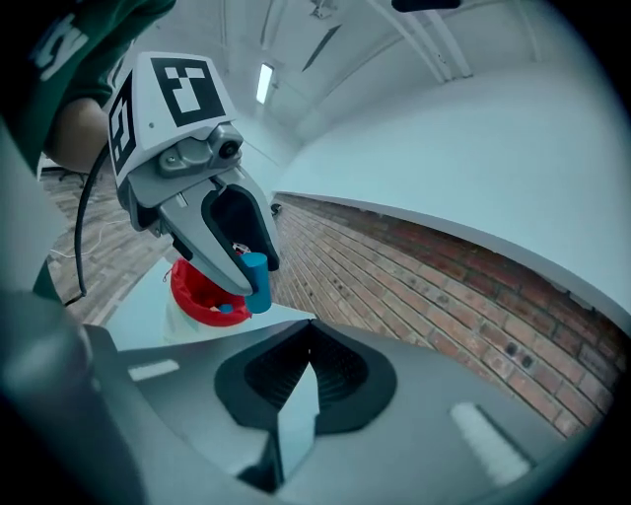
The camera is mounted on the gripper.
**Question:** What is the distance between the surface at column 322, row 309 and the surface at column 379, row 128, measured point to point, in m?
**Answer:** about 1.487 metres

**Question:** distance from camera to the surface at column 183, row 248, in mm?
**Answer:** about 92 millimetres

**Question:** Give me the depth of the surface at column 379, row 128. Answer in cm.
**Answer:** about 102.4 centimetres

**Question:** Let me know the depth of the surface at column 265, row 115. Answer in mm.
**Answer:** about 3137 millimetres

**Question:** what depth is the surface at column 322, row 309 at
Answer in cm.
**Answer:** about 84.0 centimetres

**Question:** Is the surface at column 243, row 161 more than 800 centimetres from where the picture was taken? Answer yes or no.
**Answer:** no

